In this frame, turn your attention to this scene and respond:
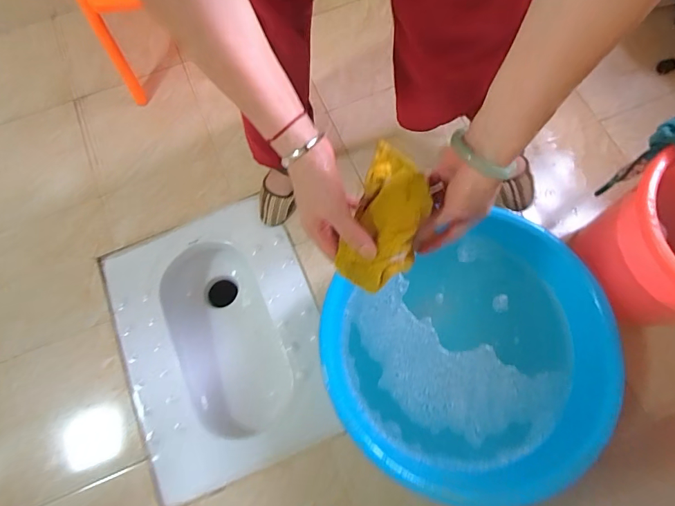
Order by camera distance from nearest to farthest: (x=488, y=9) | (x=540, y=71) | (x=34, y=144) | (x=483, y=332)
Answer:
(x=540, y=71), (x=488, y=9), (x=483, y=332), (x=34, y=144)

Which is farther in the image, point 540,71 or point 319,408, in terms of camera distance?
point 319,408

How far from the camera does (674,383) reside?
34.73 inches

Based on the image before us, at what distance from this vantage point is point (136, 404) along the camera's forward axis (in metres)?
0.85

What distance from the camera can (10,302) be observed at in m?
0.90

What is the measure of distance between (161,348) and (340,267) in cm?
64.4

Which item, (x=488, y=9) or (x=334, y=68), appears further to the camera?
(x=334, y=68)

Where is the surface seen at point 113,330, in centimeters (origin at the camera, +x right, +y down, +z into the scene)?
(-49.5, 17.1, 89.6)

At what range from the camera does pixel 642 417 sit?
2.712 feet

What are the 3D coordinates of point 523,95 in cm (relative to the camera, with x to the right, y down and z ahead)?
(14.7, -12.5, 32.7)

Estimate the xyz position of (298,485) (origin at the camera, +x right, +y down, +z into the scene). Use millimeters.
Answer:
(-77, 449, 812)

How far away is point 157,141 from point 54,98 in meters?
0.32

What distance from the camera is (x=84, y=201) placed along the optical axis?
963 mm

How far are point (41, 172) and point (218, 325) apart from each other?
57.7 centimetres

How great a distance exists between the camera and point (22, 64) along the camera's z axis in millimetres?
1071

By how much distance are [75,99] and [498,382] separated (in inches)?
47.40

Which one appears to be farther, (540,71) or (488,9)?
(488,9)

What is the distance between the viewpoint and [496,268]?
846mm

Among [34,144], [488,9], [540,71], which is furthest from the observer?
[34,144]

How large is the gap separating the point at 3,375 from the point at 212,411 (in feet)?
1.48

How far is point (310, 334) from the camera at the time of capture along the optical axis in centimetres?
89.5

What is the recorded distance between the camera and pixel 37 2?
1032 mm

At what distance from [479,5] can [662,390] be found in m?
0.83
